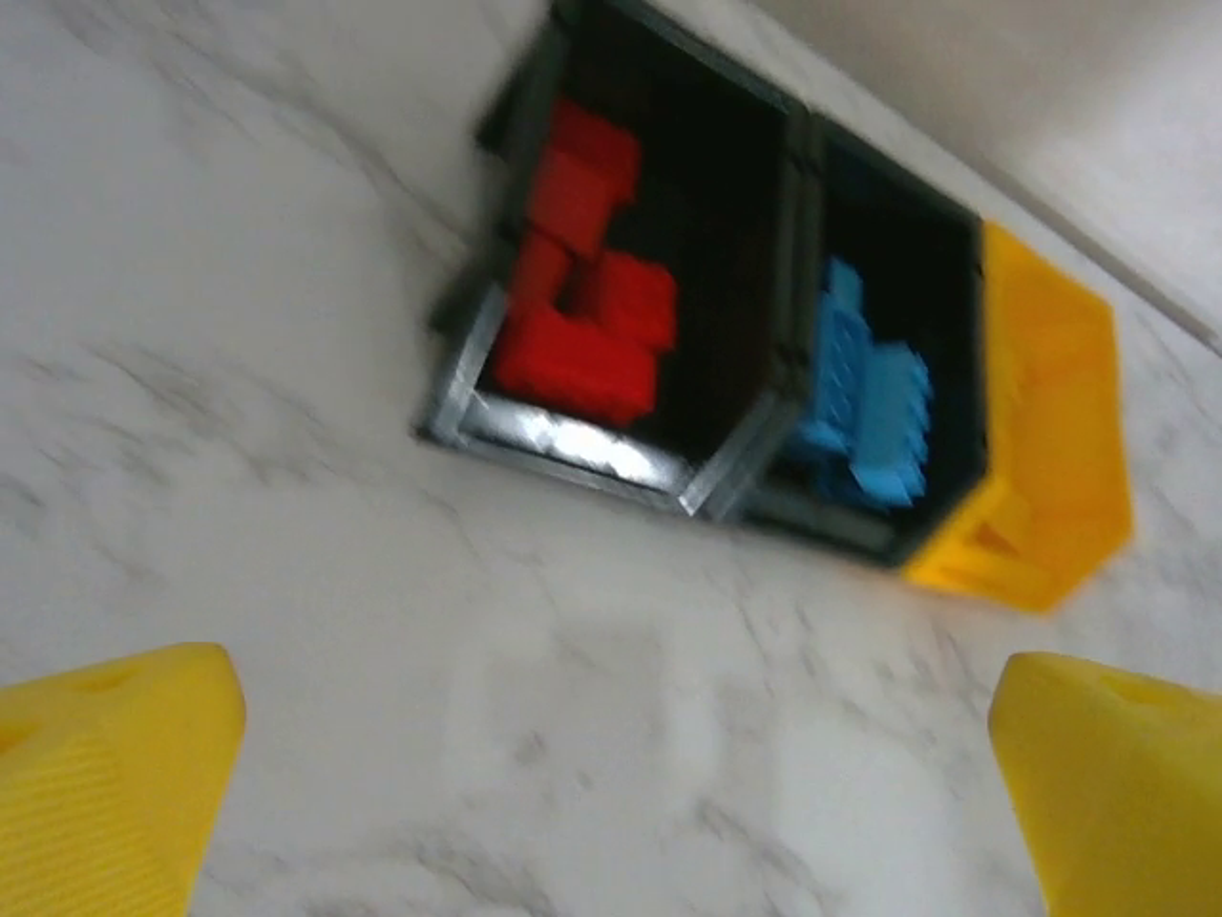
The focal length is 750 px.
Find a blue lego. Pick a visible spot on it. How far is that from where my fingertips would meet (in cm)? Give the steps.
Where the fingertips would meet: pixel (615, 688), depth ~ 9.5 cm
Blue lego: pixel (888, 457), depth ~ 32.3 cm
Ahead = object depth - fingertip depth = 32.3 - 9.5 = 22.8 cm
Right of the fingertips ~ 12.1 cm
Down from the fingertips ~ -2.9 cm
Total distance = sqrt(ahead**2 + right**2 + down**2) = sqrt(22.8**2 + 12.1**2 + (-2.9)**2) = 26.0 cm
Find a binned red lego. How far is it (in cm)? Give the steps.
Pixel: (625, 295)
Edges: (585, 276), (674, 316)
Apparent span = sqrt((674 - 585)**2 + (316 - 276)**2) = 98 px
True span ~ 3.9 cm
Depth = focal length * true span / apparent span = 750 * 3.9 / 98 = 29.8 cm
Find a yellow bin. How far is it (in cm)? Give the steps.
Pixel: (1045, 516)
Edges: (1005, 603), (1080, 285)
Apparent span = sqrt((1080 - 1005)**2 + (603 - 285)**2) = 327 px
True span ~ 18.0 cm
Depth = focal length * true span / apparent span = 750 * 18.0 / 327 = 41.3 cm
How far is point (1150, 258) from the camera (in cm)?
62.2
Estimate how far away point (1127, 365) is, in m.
0.588
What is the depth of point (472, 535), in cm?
28.7
